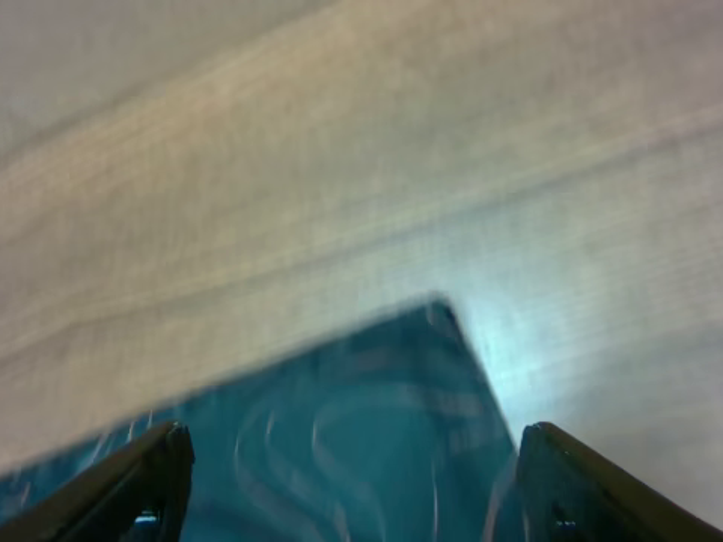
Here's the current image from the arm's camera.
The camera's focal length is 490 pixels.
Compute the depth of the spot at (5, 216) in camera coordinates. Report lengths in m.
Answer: The camera is 0.34 m from the spot at (5, 216).
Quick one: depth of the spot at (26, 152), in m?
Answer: 0.35 m from the camera.
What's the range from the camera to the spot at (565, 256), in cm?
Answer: It's 22 cm away.
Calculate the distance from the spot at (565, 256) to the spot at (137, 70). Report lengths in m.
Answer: Somewhere around 0.29 m.
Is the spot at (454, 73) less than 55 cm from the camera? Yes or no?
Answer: yes
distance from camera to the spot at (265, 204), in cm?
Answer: Its depth is about 27 cm.
